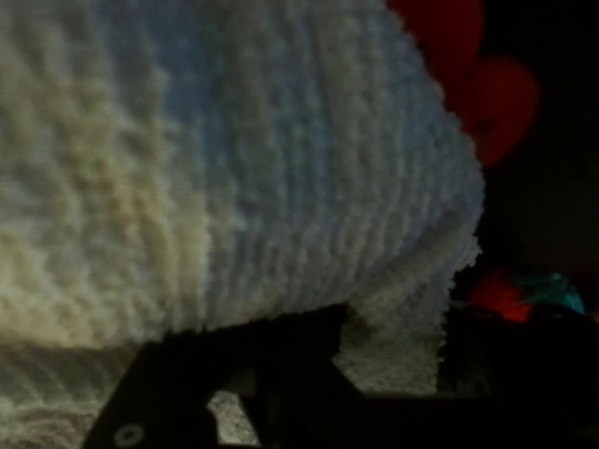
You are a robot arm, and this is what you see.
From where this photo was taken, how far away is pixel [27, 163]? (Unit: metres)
0.076 m
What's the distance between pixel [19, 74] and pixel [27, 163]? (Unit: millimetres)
15 mm
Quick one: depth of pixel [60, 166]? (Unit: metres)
0.078 m
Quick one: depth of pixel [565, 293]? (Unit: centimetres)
23.7 cm
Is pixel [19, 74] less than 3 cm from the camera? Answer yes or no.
no
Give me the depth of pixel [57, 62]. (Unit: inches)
2.8 in
